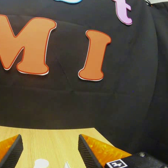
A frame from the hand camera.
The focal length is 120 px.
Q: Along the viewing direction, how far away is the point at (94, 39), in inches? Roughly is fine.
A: about 23 in
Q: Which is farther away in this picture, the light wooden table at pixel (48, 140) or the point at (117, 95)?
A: the point at (117, 95)
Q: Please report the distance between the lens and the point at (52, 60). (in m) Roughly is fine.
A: about 0.53 m
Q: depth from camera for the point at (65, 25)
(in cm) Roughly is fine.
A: about 51 cm
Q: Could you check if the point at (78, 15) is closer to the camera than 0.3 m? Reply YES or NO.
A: NO
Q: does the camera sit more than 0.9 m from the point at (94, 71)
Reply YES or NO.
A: NO
